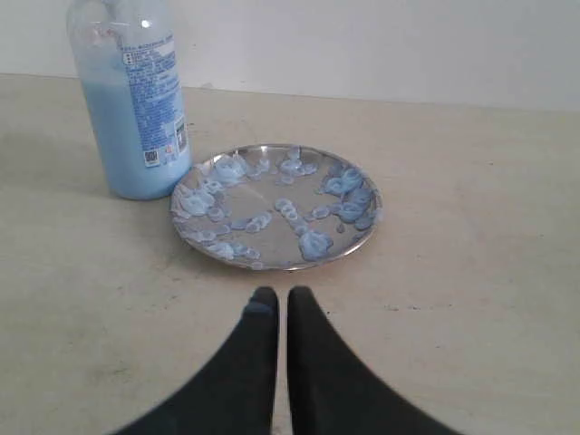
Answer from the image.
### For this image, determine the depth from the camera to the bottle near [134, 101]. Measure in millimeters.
Estimated at 391 mm.

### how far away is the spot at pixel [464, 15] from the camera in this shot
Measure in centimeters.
About 57.8 cm from the camera.

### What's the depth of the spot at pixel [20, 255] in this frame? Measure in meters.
Roughly 0.383 m.

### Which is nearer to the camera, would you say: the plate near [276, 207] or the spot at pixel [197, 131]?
I'd say the plate near [276, 207].

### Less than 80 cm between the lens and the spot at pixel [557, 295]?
yep

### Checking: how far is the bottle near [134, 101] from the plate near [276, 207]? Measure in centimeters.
Approximately 16.3 cm.

